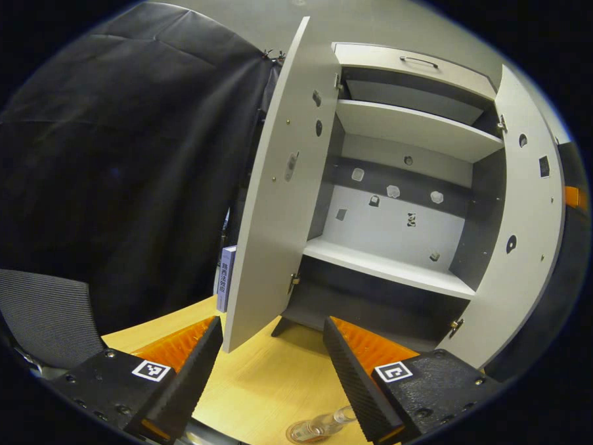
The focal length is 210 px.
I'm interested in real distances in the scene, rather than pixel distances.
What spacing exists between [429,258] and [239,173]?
85.9 cm

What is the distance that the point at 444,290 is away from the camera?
1.237 ft

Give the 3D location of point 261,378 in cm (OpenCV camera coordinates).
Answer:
(-7.4, 43.1, 37.1)

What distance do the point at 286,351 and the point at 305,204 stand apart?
1.543ft

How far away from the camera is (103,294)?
0.404 meters

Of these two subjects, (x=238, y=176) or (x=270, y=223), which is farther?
(x=238, y=176)

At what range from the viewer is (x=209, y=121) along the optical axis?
2.158 feet

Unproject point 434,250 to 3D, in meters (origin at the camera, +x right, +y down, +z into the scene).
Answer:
(0.484, 0.104, 0.613)

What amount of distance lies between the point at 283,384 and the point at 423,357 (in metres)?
0.488

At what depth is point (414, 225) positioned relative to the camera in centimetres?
63.5

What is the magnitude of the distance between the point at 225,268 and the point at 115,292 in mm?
397

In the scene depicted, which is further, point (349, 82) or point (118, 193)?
point (349, 82)

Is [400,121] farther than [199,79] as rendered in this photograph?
No

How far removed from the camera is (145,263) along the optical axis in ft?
1.799

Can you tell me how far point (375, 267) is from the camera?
47.9 cm

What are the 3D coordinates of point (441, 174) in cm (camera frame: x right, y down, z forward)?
(50.9, -19.1, 58.7)

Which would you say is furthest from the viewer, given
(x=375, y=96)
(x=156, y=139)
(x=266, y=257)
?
(x=375, y=96)

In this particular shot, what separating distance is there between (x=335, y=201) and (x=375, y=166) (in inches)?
7.95

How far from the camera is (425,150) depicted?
0.600 m

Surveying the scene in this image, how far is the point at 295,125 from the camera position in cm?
29.2

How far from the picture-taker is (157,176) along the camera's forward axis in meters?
0.539

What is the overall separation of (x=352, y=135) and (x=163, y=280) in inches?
35.81

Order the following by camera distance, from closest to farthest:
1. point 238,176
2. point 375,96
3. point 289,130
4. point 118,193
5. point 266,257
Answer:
point 289,130 → point 266,257 → point 118,193 → point 375,96 → point 238,176
